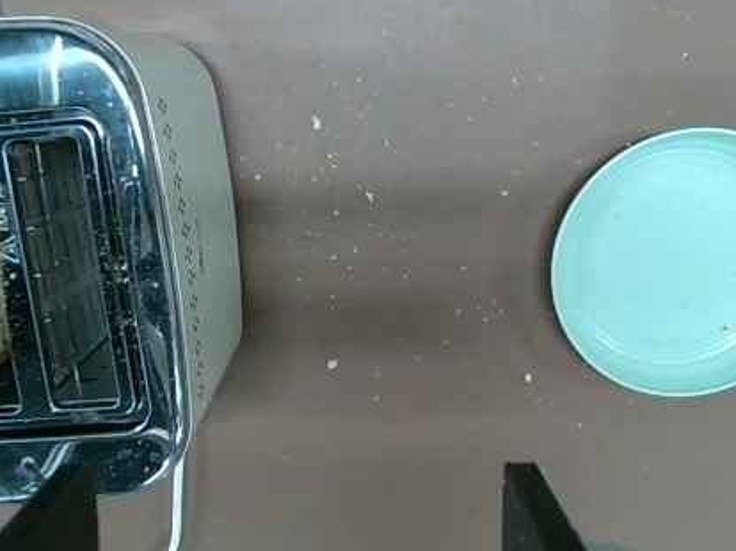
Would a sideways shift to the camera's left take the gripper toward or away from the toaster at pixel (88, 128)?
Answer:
toward
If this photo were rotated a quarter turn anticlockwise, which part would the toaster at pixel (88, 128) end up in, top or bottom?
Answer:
bottom
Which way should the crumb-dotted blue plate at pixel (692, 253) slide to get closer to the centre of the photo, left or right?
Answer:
left
